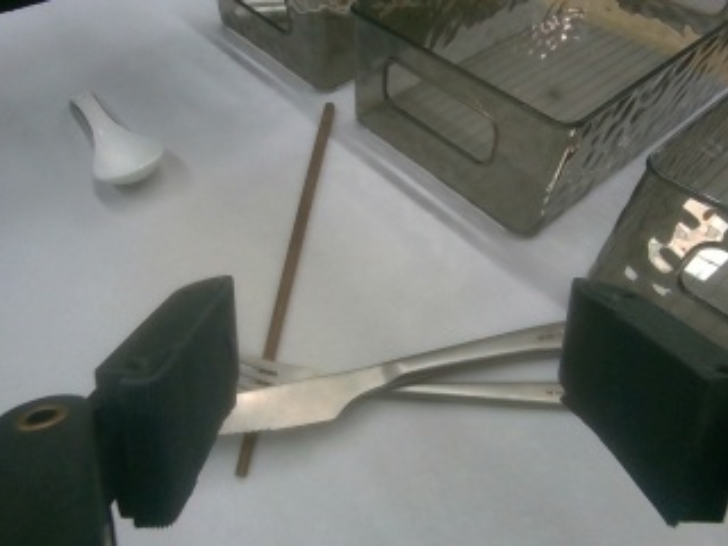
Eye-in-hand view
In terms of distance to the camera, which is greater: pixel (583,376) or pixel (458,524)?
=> pixel (458,524)
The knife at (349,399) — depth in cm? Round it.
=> 21
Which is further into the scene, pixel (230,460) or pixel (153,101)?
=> pixel (153,101)
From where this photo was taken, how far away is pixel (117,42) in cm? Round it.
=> 41
